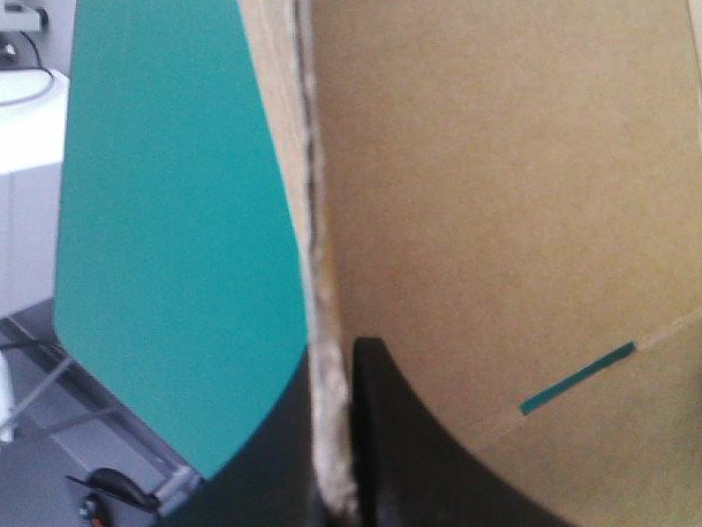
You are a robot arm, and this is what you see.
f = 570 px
nearer the camera, the surface at 99,501 or the surface at 100,47: surface at 100,47
viewer distance to the surface at 24,238 (m): 1.205
camera range to the surface at 234,238 (m): 0.395
the surface at 400,504 camera range (m): 0.065
the surface at 174,362 z-depth (m): 0.479
